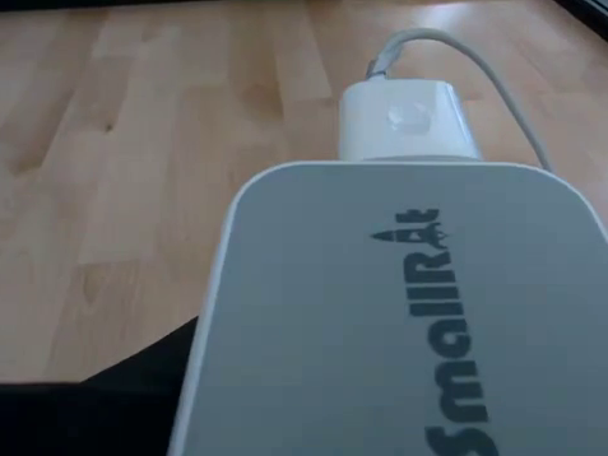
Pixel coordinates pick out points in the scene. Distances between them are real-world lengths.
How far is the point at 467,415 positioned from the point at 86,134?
35.2 cm

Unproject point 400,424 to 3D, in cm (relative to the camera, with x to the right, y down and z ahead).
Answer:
(1.1, 2.1, 4.4)

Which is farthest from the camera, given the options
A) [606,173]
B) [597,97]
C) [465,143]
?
[597,97]

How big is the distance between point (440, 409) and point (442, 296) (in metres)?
0.014

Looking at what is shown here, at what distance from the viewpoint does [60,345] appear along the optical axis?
0.214 m

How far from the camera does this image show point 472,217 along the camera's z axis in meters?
0.060

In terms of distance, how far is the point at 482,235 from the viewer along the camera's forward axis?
0.058m

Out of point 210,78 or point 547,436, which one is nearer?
point 547,436

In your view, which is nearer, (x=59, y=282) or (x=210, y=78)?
(x=59, y=282)

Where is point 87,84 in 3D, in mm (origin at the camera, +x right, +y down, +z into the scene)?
(-188, -125, 379)

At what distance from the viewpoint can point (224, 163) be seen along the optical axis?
299 millimetres

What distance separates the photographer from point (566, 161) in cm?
28.1

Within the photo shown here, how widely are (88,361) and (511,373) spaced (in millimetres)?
211

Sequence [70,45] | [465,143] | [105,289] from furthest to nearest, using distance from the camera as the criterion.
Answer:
[70,45], [105,289], [465,143]

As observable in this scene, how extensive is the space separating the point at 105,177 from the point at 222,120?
95 millimetres

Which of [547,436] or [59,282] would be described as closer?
[547,436]

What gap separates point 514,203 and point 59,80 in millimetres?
426

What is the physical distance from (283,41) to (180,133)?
0.543 feet

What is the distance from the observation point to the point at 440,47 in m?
0.397

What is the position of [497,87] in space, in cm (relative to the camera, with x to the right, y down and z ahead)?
(16.7, -12.2, 34.0)

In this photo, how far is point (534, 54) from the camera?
383mm

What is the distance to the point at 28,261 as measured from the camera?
0.252 metres

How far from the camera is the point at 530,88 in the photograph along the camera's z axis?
0.345m
